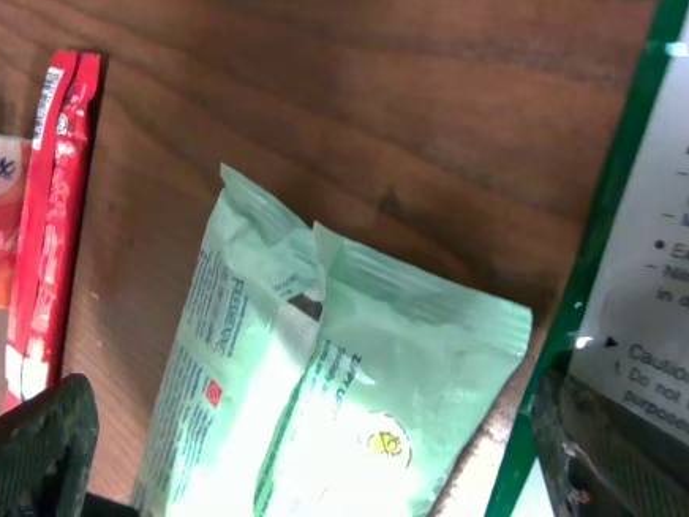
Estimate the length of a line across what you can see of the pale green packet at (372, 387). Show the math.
Real size ≈ 3.5 cm
Edges: (305, 373), (486, 413)
Size in pixels = √((486 - 305)² + (413 - 373)²) = 185 px
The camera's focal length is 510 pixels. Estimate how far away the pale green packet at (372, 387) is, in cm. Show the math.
Depth = focal length · real size / size in pixels = 510 · 3.5 / 185 = 9.6 cm
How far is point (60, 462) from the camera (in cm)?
8.4
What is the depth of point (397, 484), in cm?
9.7
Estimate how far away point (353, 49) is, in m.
0.124
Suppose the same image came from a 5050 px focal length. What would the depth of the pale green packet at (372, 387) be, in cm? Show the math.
Depth = focal length · real size / size in pixels = 5050 · 3.5 / 185 = 95.5 cm
